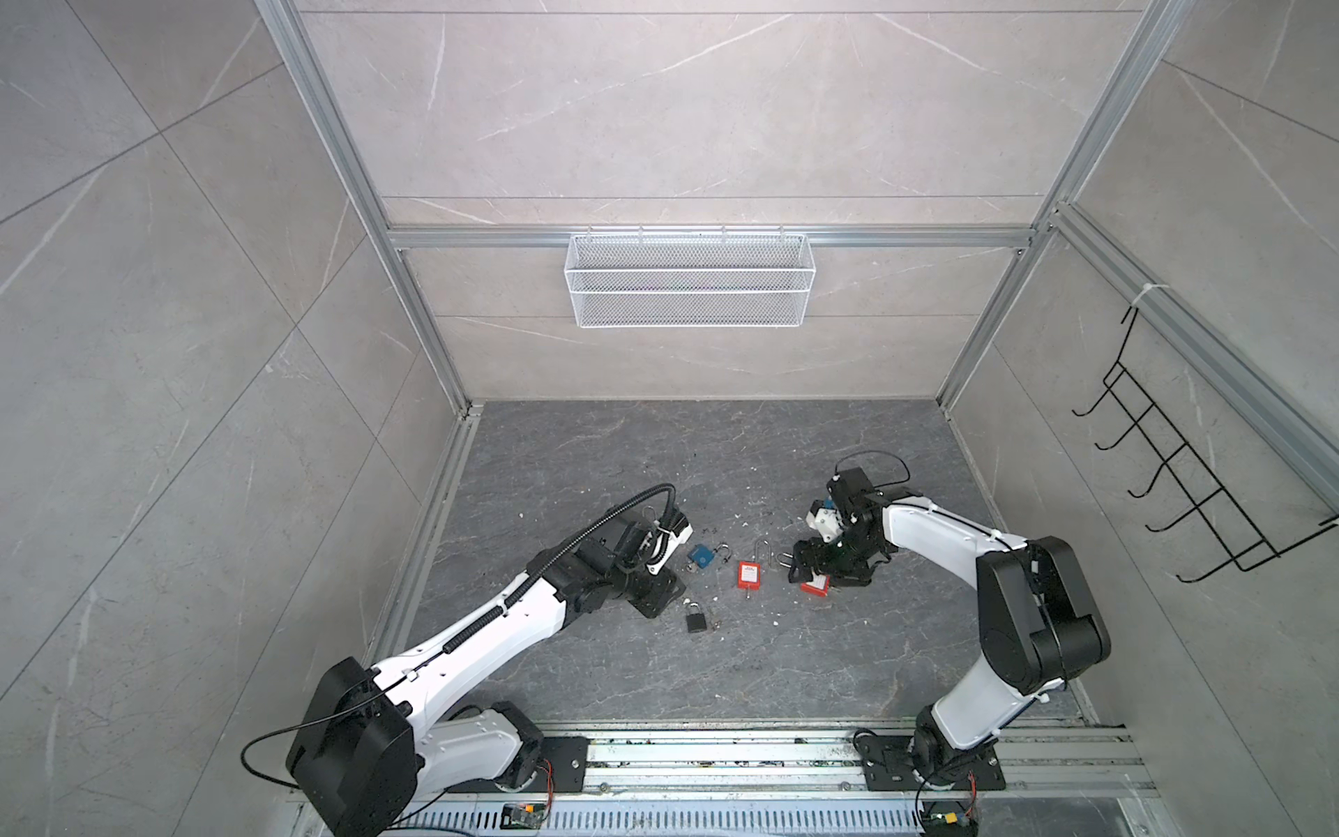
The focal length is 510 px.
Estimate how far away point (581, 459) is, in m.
1.128
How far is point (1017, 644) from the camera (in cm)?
46.9
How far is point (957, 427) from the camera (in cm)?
125.4
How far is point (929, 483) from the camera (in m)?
1.087
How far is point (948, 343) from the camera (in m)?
1.169
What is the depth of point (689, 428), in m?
1.184
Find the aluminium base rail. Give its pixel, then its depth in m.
(781, 779), 0.745 m
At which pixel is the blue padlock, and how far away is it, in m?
(702, 554), 0.971 m
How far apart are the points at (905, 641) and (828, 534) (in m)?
0.232
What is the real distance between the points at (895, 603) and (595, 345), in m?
0.806
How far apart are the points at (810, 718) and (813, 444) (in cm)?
56.3
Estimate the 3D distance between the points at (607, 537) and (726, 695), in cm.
38.3
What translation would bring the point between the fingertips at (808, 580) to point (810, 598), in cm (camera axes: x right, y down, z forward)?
0.4, 3.3, 0.3
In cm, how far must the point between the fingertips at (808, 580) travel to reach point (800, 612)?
5.7
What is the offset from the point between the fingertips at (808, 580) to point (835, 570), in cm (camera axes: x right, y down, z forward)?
2.1, -4.2, -9.3
